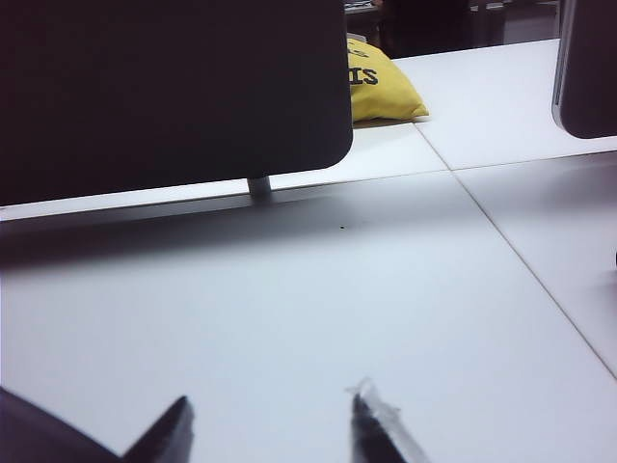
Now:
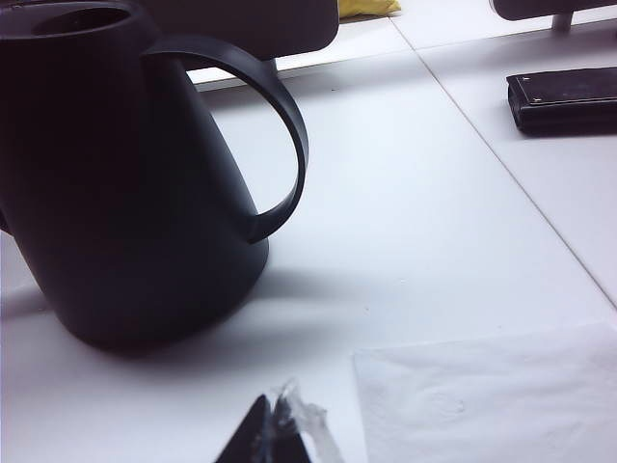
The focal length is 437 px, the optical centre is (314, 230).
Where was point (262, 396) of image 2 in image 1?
out of view
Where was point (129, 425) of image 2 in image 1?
out of view
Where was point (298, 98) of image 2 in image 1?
[296, 237]
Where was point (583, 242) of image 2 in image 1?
out of view
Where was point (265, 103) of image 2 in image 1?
[249, 242]
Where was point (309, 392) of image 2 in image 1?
out of view
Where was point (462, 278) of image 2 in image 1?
out of view
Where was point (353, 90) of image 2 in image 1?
[371, 228]
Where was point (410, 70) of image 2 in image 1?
[449, 202]
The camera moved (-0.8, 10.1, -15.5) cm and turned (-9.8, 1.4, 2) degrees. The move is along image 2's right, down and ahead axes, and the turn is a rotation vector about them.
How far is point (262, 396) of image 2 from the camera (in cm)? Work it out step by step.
In image 1: out of view, so can't triangulate
Estimated depth ≈ 22.6 cm
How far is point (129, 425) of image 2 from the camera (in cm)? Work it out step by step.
In image 1: out of view, so can't triangulate
Estimated depth ≈ 22.3 cm
